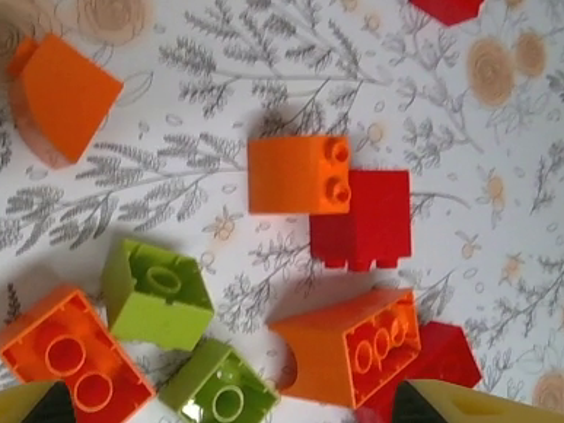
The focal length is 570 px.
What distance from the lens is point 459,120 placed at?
0.320 meters

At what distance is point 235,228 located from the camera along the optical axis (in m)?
0.240

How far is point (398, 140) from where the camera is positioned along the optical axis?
29.4 centimetres

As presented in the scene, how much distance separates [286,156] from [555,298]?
22.7 centimetres

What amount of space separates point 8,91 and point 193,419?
0.137 m

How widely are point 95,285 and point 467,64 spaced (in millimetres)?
234

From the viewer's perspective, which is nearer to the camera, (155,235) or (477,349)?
(155,235)

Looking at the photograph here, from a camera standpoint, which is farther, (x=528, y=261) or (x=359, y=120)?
(x=528, y=261)

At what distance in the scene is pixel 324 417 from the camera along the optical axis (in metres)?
0.267

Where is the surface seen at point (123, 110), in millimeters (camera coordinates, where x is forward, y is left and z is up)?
(213, 61, 39)

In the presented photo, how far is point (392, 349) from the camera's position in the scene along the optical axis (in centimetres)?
26.9

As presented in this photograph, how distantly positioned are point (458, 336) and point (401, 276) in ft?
0.125

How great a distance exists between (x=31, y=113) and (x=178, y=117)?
2.73 inches

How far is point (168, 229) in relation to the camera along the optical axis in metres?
0.223

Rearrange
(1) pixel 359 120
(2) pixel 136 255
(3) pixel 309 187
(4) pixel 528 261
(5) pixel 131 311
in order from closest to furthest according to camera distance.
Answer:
(5) pixel 131 311
(2) pixel 136 255
(3) pixel 309 187
(1) pixel 359 120
(4) pixel 528 261

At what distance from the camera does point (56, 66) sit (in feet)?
0.555

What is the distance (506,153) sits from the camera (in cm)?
34.2

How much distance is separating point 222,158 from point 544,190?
0.222 metres

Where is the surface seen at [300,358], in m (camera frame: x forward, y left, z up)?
(0.239, -0.007, -0.061)

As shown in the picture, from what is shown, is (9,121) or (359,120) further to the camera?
(359,120)

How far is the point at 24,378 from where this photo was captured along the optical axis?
0.560ft

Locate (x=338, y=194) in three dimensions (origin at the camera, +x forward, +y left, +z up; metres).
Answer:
(0.234, -0.023, 0.007)

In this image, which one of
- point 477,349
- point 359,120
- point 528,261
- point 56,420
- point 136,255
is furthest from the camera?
point 528,261
